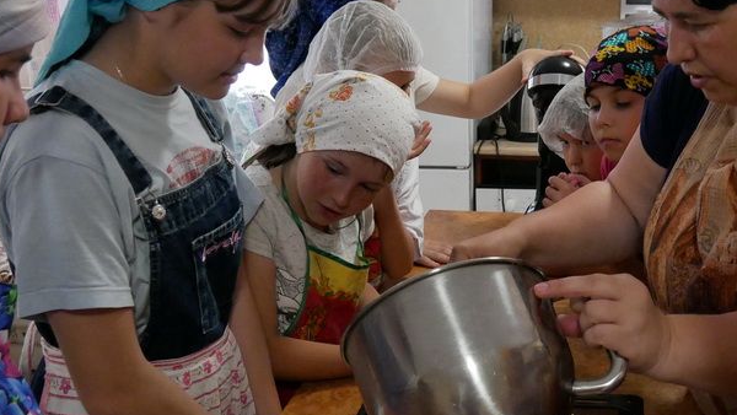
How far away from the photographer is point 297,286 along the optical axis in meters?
1.44

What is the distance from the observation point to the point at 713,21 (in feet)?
3.40

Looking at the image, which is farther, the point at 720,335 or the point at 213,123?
the point at 213,123

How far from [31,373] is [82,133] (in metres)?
0.41

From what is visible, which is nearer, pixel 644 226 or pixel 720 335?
pixel 720 335

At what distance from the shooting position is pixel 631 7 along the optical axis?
3807mm

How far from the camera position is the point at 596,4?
3946 mm

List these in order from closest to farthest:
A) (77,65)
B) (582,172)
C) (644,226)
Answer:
1. (77,65)
2. (644,226)
3. (582,172)

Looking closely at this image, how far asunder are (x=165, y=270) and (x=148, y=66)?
0.27 meters

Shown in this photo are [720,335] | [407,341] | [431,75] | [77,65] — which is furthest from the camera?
[431,75]

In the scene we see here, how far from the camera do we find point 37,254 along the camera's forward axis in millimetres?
1024

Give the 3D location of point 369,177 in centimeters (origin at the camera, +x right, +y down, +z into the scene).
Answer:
(0, -5, 139)

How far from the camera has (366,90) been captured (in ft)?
4.69

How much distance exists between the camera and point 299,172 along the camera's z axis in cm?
143

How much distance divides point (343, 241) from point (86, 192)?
1.78ft

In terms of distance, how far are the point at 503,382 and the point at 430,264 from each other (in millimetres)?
1171

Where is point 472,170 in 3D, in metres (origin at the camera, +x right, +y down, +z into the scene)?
(0.45, -0.16, 3.62)

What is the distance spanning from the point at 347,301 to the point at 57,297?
1.91 ft

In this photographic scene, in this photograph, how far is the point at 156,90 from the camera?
45.8 inches

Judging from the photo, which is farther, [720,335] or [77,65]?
[77,65]

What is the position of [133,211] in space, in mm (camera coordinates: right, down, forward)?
(-288, 6, 1095)

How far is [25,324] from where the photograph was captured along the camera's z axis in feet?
9.75

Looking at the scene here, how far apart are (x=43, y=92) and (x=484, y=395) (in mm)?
690
